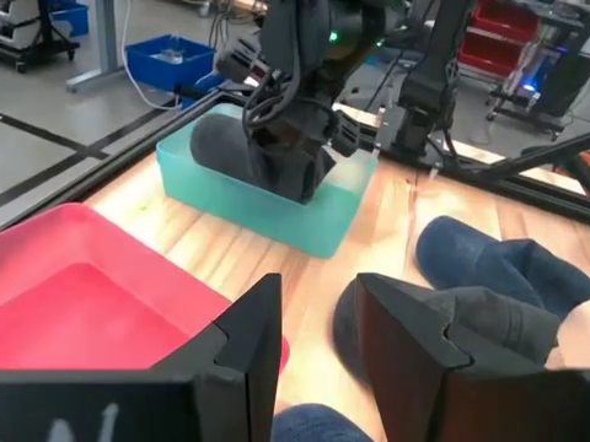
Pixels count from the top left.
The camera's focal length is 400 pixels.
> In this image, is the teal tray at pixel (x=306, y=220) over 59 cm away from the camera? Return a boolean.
False
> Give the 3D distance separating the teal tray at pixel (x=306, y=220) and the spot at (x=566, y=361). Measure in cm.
32.1
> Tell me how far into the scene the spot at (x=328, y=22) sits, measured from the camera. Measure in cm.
29.9
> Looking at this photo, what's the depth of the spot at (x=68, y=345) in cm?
32.6
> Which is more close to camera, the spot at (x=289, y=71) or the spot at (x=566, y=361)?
spot at (x=289, y=71)
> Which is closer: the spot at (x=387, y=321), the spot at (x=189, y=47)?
spot at (x=387, y=321)
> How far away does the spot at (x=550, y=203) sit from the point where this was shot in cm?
69.4
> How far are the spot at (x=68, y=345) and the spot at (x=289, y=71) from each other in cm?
29.7
